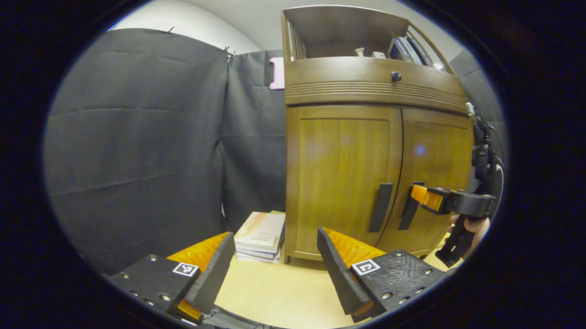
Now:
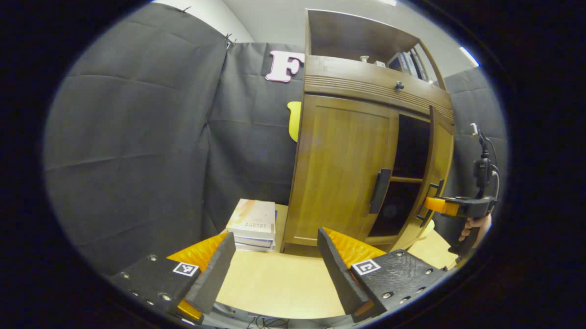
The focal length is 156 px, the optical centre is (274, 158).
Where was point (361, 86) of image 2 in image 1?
[353, 86]
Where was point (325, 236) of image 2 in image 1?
on the gripper
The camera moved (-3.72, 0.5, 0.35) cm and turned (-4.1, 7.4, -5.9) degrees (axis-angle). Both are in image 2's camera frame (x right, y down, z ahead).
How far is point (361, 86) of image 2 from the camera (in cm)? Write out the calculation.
In image 1: (353, 86)
Lens distortion: too large to triangulate
Depth ≈ 24.9 cm
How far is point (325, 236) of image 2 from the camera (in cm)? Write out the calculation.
In image 1: it moves with the camera, so can't triangulate
Depth ≈ 10.5 cm
